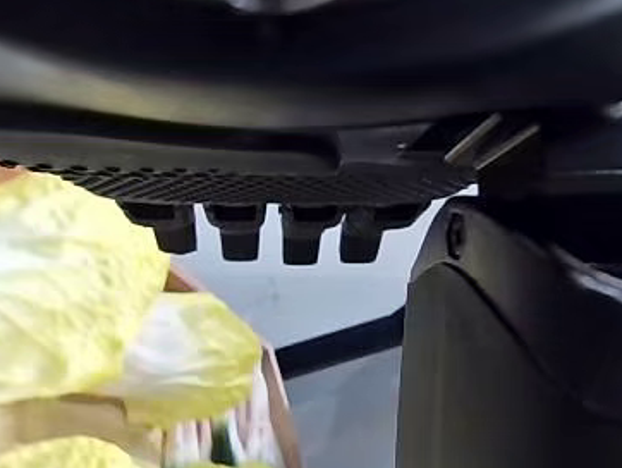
Point <497, 348> lies at roughly 5.8 cm from the camera.
In camera coordinates, point <217, 178> has a depth of 7.4 cm.
The depth at point <182, 197> is 8.7 cm.
The z-distance from the camera to point <16, 131> is 5.6 cm.
The range from the camera to point <361, 172> is 7.3 cm.
Looking at point <468, 188> and point <418, 59>, what sits nearer the lens is point <418, 59>.
